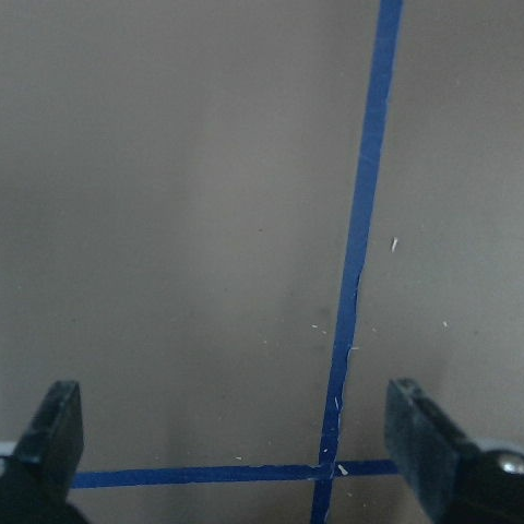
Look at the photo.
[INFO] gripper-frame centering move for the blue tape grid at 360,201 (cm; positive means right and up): [6.1, 5.0]
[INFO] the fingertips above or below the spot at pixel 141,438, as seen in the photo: above
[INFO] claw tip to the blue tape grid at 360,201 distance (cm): 11.5
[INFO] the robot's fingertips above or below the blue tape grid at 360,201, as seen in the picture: below
